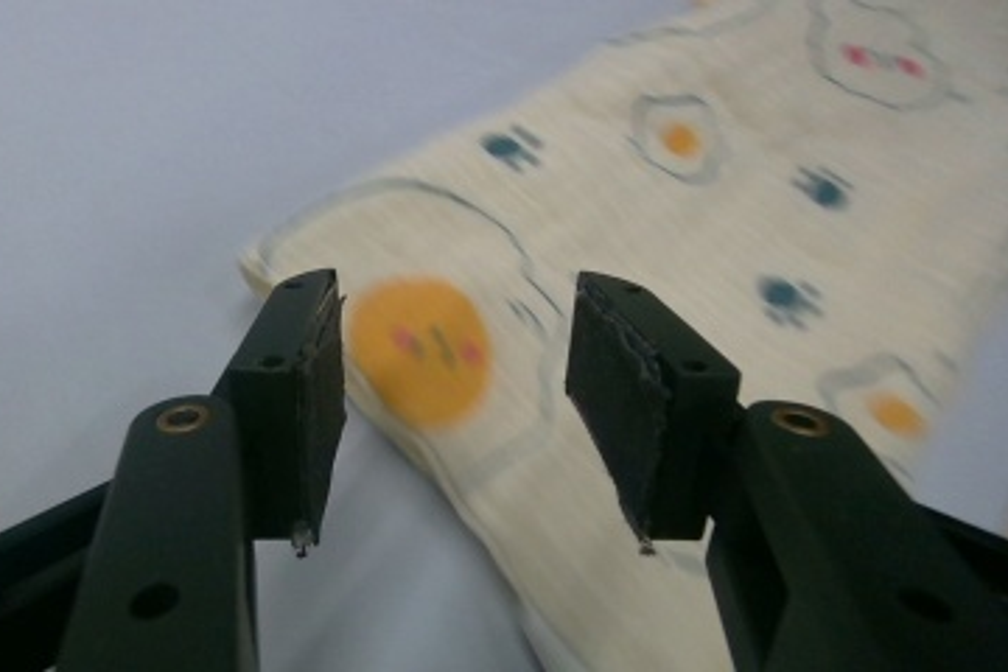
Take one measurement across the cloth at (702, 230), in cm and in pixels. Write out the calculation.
Real size ≈ 15.6 cm
Edge pixels: (570, 76), (914, 477)
Apparent size = √((914 − 570)² + (477 − 76)²) = 528 px
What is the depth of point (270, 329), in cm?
9.0
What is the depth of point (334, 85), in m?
0.199
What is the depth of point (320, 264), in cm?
16.2
